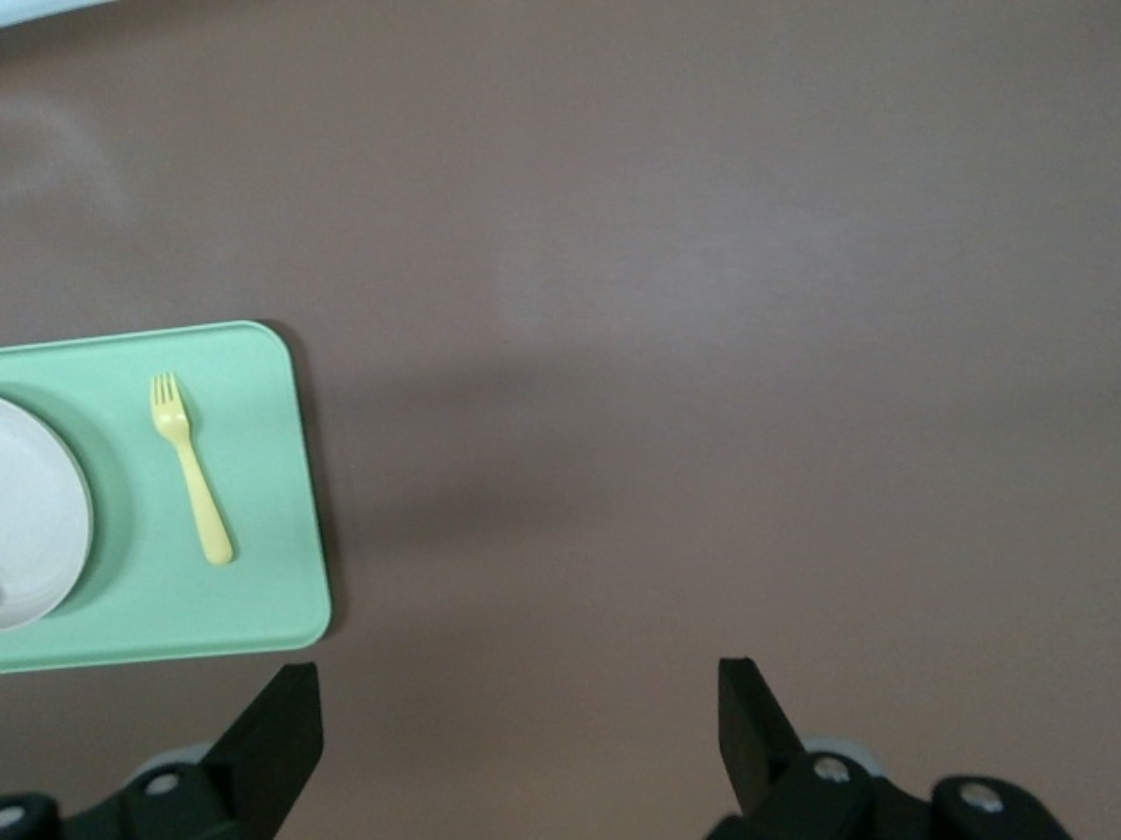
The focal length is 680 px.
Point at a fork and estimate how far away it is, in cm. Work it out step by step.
Position in the image: (191, 468)
Endpoints: (156, 375), (219, 564)
Span in pixels = √((219 − 156)² + (564 − 375)²) = 199 px
Real span ≈ 15.7 cm
Distance from the camera = focal length × real span ÷ span in pixels = 680 × 15.7 ÷ 199 = 53.6 cm
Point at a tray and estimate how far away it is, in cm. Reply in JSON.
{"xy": [263, 525], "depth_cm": 53.8}
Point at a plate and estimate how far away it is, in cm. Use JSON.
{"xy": [34, 525], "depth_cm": 54.5}
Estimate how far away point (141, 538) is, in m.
0.54
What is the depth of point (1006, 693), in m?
0.53
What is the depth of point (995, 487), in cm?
50.8
